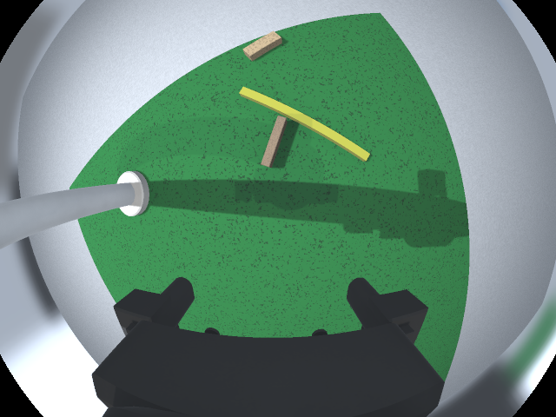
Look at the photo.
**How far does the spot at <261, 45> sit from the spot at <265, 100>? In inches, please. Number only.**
4.3

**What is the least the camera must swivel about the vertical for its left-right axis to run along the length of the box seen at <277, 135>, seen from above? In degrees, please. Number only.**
71

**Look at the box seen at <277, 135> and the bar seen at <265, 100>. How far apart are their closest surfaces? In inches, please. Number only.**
0.4

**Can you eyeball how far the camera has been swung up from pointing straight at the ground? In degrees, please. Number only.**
10

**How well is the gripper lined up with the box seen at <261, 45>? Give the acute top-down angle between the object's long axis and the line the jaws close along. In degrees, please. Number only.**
37

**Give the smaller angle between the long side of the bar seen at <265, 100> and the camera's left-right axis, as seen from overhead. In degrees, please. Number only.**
29

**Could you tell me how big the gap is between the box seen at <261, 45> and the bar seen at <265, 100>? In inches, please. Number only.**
2.3

